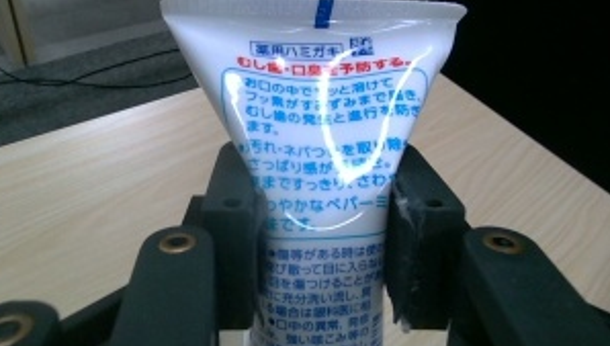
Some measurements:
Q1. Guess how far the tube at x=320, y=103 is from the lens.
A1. 8.6 centimetres

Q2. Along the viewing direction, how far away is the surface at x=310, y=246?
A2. 8.6 centimetres

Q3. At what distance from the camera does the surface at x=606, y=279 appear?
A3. 41.0 centimetres

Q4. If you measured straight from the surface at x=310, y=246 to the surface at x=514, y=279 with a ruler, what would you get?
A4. 3.5 centimetres

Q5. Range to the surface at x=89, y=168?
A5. 35.8 centimetres

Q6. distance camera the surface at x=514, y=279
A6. 6.7 centimetres

